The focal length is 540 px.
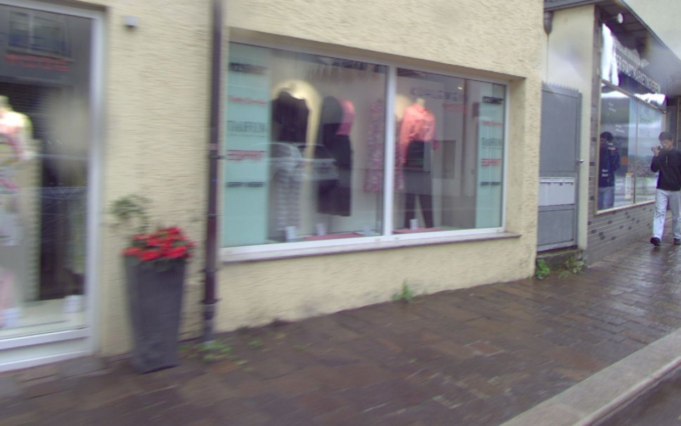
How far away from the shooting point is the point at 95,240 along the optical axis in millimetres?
3815

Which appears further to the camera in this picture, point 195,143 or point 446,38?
point 446,38

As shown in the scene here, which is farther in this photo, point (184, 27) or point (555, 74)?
point (555, 74)

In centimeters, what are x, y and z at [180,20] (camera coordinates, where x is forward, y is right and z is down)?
(399, -120, -139)

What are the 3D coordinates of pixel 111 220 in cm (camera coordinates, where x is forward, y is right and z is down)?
(385, -160, 4)

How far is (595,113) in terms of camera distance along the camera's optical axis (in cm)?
719

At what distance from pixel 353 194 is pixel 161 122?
259 cm

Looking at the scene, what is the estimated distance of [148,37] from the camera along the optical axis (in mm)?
3900

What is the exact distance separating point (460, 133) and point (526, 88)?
40.9 inches

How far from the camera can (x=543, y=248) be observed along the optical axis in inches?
270

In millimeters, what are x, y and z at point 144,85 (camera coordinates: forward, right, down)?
(3905, -1417, -888)

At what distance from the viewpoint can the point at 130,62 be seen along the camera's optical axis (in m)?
3.84

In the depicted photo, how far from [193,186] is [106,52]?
112cm

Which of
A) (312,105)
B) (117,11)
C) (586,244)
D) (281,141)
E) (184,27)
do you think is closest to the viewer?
(117,11)

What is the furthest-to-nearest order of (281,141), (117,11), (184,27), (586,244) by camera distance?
(586,244), (281,141), (184,27), (117,11)

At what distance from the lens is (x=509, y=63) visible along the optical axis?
19.8 feet

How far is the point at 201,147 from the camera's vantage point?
417 cm

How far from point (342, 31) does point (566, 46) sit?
4130 millimetres

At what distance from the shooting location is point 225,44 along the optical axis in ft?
14.4

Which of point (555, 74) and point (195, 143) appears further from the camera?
point (555, 74)

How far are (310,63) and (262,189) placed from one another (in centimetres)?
164

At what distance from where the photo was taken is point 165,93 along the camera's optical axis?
3993 mm

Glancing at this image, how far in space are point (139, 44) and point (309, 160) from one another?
7.50 feet
